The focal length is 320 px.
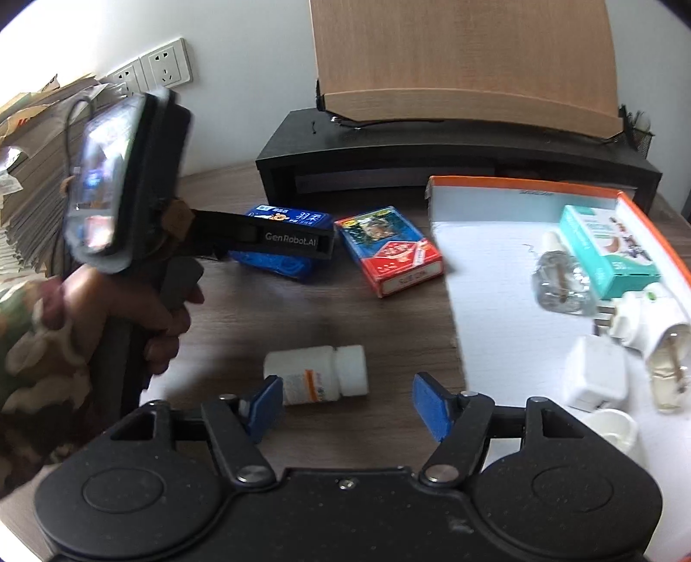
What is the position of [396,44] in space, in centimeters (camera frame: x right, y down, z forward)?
(5.1, -27.1, 25.4)

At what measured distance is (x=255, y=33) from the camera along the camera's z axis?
1.080 ft

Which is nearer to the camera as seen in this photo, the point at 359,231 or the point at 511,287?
the point at 511,287

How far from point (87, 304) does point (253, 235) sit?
0.09 meters

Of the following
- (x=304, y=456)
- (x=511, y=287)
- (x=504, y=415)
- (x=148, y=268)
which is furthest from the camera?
(x=511, y=287)

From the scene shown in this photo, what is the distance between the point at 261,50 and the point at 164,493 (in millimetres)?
515

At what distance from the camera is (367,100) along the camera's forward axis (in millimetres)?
282

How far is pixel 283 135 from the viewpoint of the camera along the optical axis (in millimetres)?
320

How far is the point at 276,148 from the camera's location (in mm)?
290

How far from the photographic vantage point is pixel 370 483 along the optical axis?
5.5 centimetres

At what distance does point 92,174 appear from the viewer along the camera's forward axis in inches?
3.98

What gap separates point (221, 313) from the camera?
25.1 cm

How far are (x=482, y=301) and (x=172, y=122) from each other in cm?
22.5

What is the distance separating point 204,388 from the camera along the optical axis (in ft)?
0.67

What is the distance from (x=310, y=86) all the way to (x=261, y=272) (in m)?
0.32

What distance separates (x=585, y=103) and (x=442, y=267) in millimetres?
309

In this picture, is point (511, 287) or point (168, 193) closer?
point (168, 193)

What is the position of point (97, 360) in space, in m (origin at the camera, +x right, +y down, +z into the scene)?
(-0.130, 0.030, 0.128)

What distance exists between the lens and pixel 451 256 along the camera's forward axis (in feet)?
0.86

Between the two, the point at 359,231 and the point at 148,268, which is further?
the point at 359,231

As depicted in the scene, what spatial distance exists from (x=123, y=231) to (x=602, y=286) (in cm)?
31.6

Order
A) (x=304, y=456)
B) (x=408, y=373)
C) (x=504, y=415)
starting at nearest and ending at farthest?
(x=504, y=415) → (x=304, y=456) → (x=408, y=373)

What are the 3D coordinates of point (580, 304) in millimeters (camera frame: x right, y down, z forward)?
(174, 2, 195)
